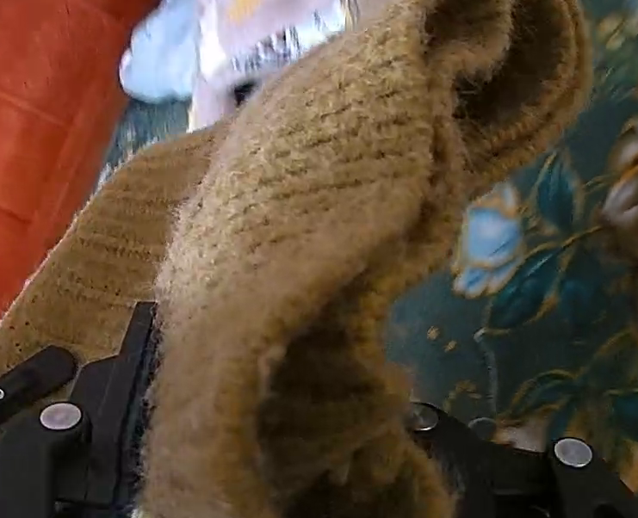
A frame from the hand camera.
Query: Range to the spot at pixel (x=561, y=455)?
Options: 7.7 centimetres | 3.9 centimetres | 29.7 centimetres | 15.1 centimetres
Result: 7.7 centimetres
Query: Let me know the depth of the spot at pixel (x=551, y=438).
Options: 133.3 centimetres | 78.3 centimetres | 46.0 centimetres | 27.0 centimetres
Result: 27.0 centimetres
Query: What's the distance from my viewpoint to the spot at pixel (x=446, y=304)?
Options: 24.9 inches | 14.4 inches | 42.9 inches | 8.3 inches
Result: 14.4 inches
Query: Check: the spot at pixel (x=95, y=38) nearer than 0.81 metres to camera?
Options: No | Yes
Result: No
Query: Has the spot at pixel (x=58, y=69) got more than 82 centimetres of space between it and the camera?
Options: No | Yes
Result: Yes
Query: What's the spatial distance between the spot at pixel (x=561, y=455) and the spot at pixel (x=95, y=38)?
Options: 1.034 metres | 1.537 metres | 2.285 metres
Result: 1.537 metres
